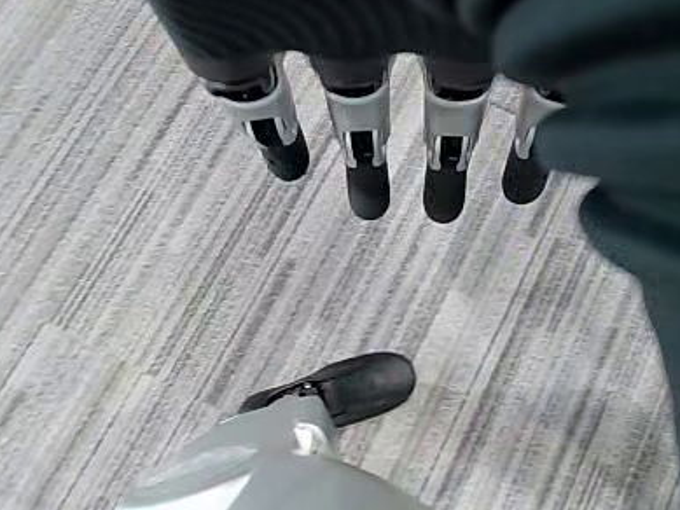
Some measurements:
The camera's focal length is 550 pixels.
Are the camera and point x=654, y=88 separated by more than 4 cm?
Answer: Yes
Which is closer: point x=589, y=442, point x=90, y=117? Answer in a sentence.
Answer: It looks like point x=589, y=442 is nearer.
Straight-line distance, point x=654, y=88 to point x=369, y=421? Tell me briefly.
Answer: ~49.4 cm
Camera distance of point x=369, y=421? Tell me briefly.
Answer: 51.2 cm.
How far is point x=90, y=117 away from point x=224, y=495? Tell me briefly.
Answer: Around 46.1 cm, point to point.
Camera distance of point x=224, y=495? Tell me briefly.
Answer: Roughly 24.1 cm.
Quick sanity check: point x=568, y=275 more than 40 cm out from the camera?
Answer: Yes
